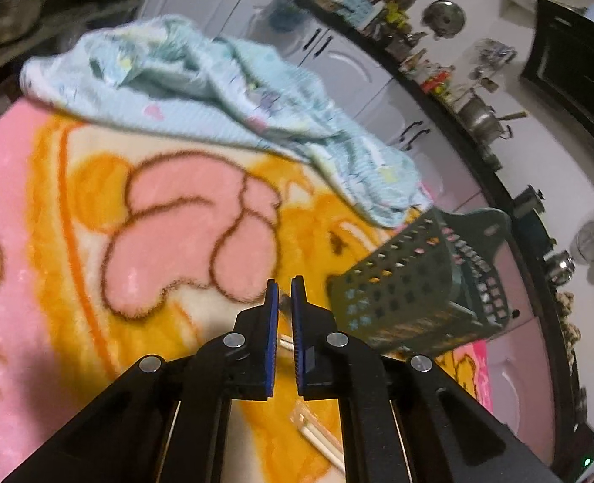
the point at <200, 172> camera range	8.7 inches
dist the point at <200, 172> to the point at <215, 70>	5.4 inches
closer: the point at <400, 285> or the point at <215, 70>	The point at <400, 285>
